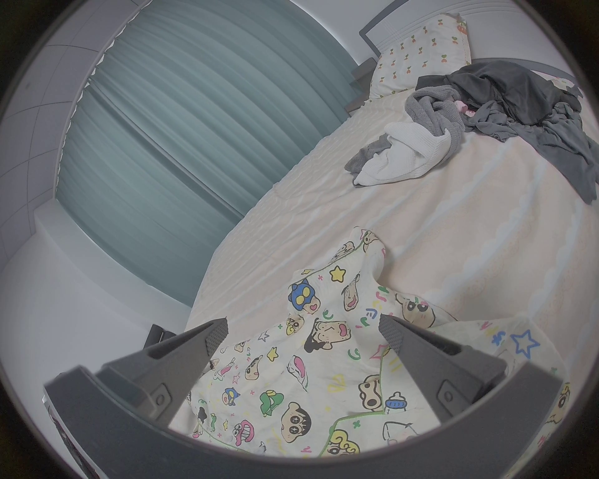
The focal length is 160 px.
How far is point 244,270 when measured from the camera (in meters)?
0.53

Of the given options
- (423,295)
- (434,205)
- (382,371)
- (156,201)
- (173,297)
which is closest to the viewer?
(382,371)

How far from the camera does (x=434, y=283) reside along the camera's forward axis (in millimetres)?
132

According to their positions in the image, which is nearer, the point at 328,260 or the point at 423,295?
the point at 423,295

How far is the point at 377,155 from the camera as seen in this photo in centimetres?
28.5

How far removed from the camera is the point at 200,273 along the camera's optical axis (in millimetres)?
1721

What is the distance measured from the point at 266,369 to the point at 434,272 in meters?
0.27

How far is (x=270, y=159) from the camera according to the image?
1.21 metres

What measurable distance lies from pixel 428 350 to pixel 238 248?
79.6 centimetres

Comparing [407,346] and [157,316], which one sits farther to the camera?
[157,316]

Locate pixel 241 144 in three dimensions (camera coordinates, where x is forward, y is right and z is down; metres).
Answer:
(1.114, -0.450, -0.751)

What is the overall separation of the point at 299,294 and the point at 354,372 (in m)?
0.13

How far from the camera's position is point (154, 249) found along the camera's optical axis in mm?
1424

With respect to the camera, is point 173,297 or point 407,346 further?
point 173,297

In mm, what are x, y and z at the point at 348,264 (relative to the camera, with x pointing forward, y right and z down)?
(218, 69, 34)

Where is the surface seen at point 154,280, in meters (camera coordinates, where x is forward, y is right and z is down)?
(1.613, -1.869, 0.526)

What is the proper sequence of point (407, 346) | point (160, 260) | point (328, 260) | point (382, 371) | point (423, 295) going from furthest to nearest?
point (160, 260), point (328, 260), point (423, 295), point (382, 371), point (407, 346)

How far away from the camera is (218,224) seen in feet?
4.67

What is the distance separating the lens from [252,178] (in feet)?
4.15

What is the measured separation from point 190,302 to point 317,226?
2.45 meters

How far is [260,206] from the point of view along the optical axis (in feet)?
3.22

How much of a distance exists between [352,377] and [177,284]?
2329mm

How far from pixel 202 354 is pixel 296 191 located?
628 mm
